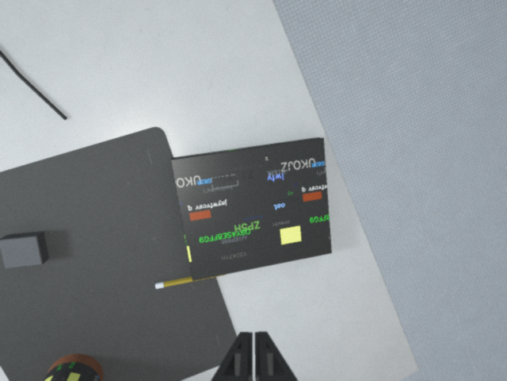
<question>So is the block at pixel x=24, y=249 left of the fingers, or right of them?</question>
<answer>left</answer>
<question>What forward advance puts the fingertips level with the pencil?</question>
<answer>25.5 cm</answer>
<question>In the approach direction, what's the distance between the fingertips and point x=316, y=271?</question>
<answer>29.7 cm</answer>
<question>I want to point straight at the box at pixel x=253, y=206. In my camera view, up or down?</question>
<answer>up</answer>
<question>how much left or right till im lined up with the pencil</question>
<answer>9.8 cm left</answer>
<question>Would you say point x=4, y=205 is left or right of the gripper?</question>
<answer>left</answer>
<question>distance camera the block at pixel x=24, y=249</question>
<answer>36.1 cm</answer>
